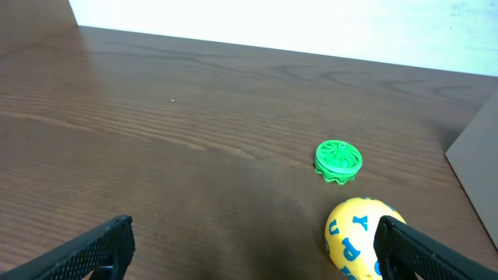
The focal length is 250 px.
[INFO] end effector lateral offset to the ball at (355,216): Right: 3.1 inches.
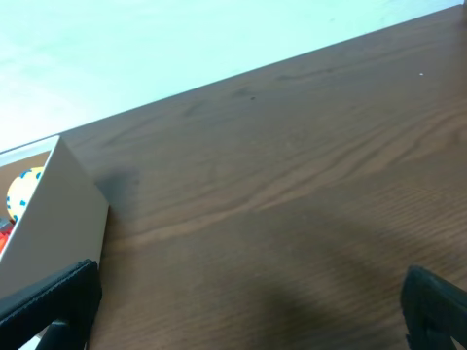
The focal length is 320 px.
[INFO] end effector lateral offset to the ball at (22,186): Left: 8.1 inches.
